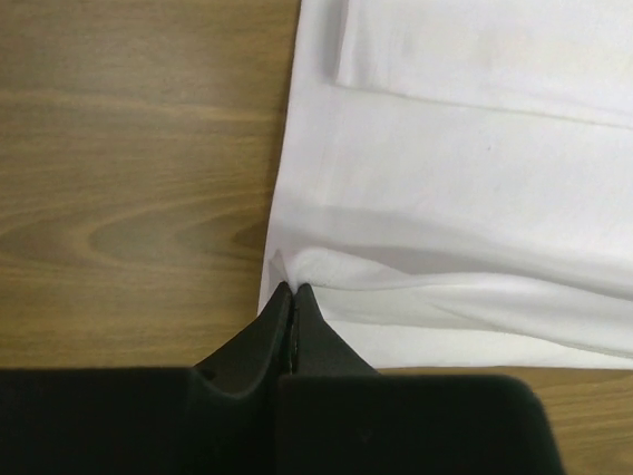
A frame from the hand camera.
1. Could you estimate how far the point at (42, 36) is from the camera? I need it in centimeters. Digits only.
14.7
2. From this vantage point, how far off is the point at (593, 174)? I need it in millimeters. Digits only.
188
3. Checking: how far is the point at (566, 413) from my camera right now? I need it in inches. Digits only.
9.4
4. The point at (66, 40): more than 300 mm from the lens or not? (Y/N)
N.
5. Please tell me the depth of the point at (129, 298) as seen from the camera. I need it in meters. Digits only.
0.184
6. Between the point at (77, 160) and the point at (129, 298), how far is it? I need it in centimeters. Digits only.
6.0
